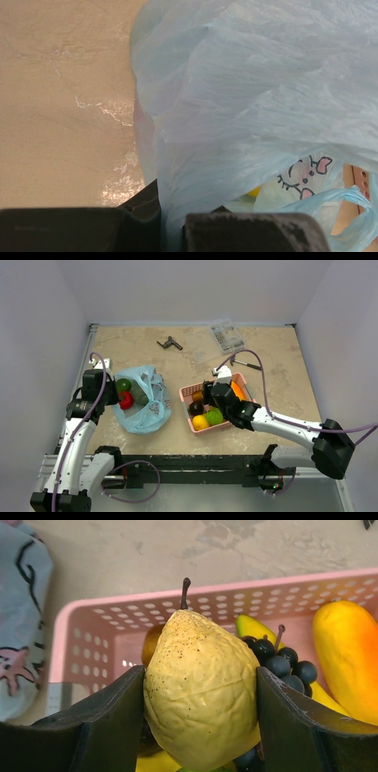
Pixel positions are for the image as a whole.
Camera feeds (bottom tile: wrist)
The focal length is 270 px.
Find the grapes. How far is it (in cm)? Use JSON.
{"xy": [285, 661], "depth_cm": 19.7}
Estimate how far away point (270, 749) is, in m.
0.117
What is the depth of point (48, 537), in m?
0.339
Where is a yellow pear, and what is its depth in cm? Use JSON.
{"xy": [198, 661], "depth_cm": 12.1}
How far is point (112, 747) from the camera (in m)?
0.090
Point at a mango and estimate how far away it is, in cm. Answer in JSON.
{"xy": [359, 661], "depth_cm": 21.0}
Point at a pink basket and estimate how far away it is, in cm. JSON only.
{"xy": [285, 580], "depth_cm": 20.7}
